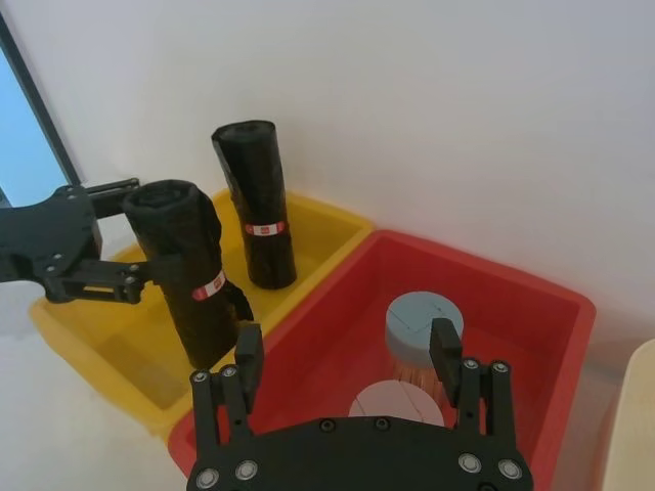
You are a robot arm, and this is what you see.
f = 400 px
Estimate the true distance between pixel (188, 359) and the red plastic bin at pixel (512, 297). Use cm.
Around 26.0 cm

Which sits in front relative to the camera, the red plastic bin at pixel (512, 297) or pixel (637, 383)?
Pixel (637, 383)

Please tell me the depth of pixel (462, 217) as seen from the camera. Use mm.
Around 307 mm

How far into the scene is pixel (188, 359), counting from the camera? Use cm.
Around 33.4 cm

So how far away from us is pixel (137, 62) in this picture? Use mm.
Around 439 mm

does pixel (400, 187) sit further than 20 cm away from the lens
Yes

